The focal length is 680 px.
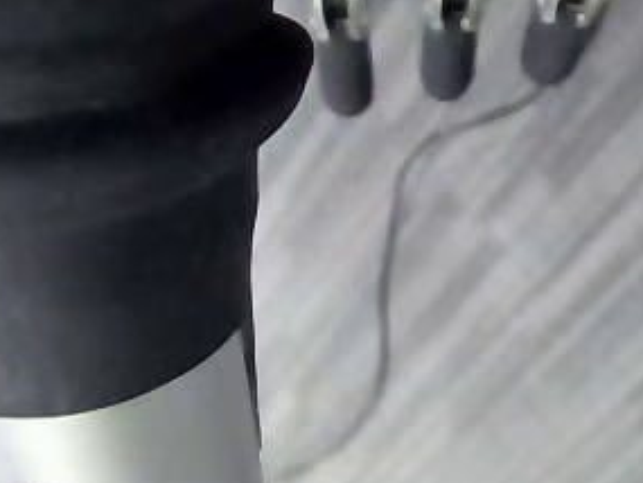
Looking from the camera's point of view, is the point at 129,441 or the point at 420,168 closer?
the point at 129,441

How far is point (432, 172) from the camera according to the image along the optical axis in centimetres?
72.7

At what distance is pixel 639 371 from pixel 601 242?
0.12 metres

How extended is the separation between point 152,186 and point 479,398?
672 mm

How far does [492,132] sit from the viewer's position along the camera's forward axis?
2.217 feet

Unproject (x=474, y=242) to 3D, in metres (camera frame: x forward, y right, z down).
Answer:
(0.688, 0.159, 0.001)

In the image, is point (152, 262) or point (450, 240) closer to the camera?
point (152, 262)

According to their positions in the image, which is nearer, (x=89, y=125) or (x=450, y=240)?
(x=89, y=125)

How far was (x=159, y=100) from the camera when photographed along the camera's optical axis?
51 mm

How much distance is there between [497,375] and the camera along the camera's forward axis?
2.184ft

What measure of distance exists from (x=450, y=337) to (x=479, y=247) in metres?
0.10

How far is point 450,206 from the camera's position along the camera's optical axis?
2.328 feet

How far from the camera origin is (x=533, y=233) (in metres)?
0.64

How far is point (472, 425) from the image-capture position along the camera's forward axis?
27.01 inches

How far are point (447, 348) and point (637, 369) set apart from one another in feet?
0.66

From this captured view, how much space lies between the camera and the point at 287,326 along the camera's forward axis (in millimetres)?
874

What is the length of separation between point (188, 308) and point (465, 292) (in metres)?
0.65

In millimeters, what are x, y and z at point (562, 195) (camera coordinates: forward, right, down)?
(625, 234, -44)

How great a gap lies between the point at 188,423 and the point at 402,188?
699 mm

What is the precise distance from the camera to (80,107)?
0.05 m

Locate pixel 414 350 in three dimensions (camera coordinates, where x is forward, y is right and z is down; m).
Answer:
(0.739, 0.102, 0.119)
